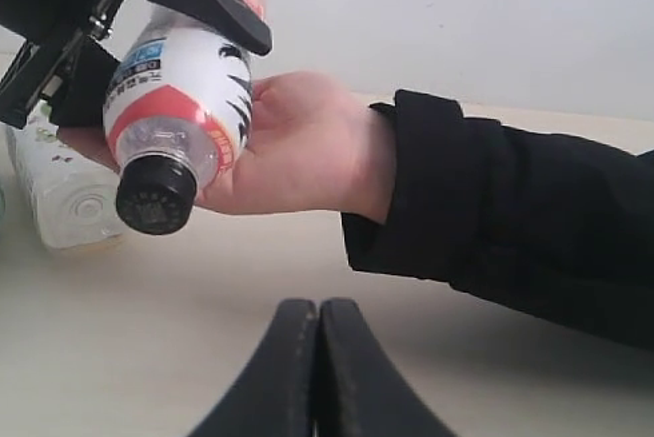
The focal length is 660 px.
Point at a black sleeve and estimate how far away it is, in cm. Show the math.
Location: (614, 243)
Edges: (537, 315), (581, 139)
Apparent size = √((581 − 537)² + (315 − 139)²) = 181 px
Physical size ≈ 8.8 cm
Depth = focal length × physical size ÷ apparent size = 660 × 8.8 ÷ 181 = 32.1 cm
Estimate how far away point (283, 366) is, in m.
0.09
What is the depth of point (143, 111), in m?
0.24
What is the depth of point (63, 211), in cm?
38.0
